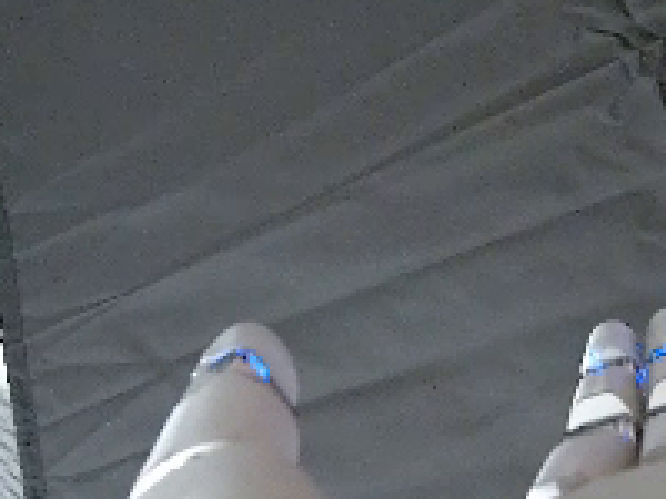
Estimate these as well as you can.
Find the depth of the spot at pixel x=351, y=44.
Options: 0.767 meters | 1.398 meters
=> 0.767 meters
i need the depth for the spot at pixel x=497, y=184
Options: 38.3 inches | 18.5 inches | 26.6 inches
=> 26.6 inches
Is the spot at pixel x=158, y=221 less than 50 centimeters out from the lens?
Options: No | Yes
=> No
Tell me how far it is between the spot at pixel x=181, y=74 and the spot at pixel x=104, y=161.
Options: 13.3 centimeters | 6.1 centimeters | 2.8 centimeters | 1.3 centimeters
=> 13.3 centimeters
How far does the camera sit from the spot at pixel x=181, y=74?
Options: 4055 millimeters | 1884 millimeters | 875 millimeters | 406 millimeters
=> 875 millimeters
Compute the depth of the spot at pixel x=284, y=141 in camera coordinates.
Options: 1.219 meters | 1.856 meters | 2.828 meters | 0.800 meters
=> 0.800 meters
